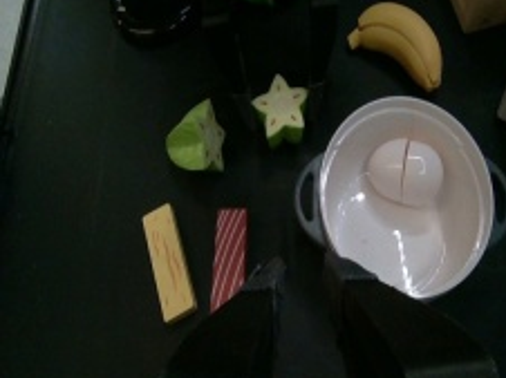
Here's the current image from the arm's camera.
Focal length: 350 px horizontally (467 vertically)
Operator: To get the red striped block at (231, 222) sliding away from the banana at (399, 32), which side of it do I hit, right or left, camera view? Return JSON.
Robot: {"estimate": "right"}
Operator: To slide the banana toward the yellow block at (173, 285), which way do I push it, right or left, from the camera's view? Return JSON.
Robot: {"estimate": "left"}
